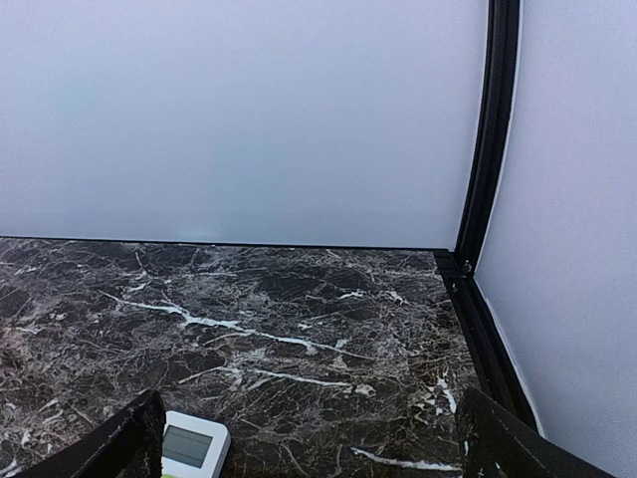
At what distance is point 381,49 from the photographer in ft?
1.186

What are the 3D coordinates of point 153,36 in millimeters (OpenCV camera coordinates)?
(-203, -266, 360)

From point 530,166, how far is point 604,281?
170mm

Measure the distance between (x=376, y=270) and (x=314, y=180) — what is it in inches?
5.66

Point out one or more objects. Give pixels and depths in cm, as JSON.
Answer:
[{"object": "black rail", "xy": [488, 329], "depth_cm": 35.1}]

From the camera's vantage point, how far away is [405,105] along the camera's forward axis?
1.293 ft

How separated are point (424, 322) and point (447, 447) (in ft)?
0.463

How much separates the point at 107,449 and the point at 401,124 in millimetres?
430

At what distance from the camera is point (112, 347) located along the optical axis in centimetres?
29.5

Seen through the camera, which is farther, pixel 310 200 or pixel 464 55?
pixel 310 200

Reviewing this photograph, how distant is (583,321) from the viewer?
0.223 meters

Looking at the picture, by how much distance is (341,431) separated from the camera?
230 millimetres

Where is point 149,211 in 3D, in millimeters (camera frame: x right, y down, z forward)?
(-245, -43, 486)

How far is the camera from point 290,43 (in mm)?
365

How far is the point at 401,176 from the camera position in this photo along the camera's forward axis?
1.445 feet

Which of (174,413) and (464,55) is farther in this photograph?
(464,55)

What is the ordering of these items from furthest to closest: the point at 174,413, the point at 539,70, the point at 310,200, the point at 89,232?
the point at 89,232
the point at 310,200
the point at 539,70
the point at 174,413

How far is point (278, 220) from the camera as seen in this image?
0.481 metres
